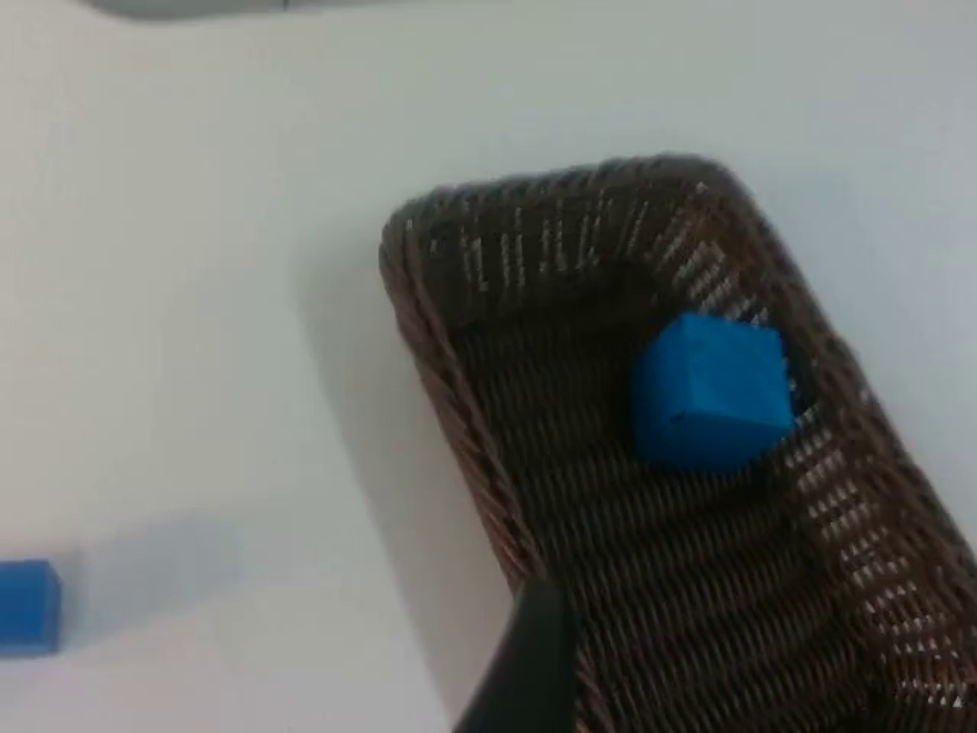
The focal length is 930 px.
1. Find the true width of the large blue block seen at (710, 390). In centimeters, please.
7.1 cm.
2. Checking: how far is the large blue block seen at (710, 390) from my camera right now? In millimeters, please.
395 mm.
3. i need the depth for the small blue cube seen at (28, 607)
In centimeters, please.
32.3 cm.
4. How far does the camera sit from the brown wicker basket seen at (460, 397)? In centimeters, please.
35.6 cm.
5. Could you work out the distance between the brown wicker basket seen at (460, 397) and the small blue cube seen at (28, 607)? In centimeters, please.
16.6 cm.
